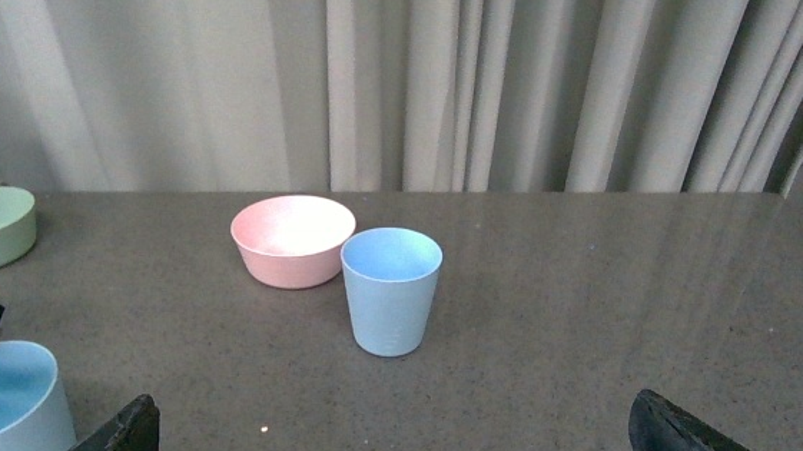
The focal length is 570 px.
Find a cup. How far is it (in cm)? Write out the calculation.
Location: (391, 265)
Edge pixels: (391, 228), (391, 355)
Size in the image = 355 - 228 = 127 px
Actual size ≈ 10.5 cm
Distance from the camera = focal length * actual size / size in the image = 570 * 10.5 / 127 = 47.1 cm
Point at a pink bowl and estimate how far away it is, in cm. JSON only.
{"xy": [289, 236], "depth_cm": 61.0}
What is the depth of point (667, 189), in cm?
70.7
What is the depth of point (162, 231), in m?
0.64
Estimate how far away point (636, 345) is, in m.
0.47
